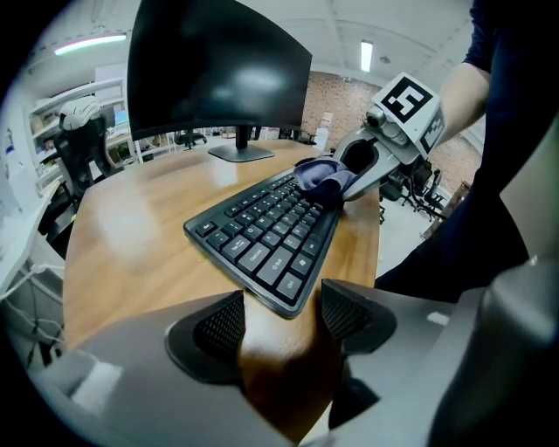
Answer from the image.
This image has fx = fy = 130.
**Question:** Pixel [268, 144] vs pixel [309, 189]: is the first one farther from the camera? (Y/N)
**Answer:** Y

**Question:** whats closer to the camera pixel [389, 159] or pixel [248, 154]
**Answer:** Closer: pixel [389, 159]

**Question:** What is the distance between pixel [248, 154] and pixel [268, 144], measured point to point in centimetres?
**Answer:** About 25.7 centimetres, straight-line.

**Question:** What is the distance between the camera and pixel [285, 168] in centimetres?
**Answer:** 34.9 centimetres from the camera.

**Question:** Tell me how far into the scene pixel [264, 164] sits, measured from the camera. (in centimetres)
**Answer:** Around 35.1 centimetres.

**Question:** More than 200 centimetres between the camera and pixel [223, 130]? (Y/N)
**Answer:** Y

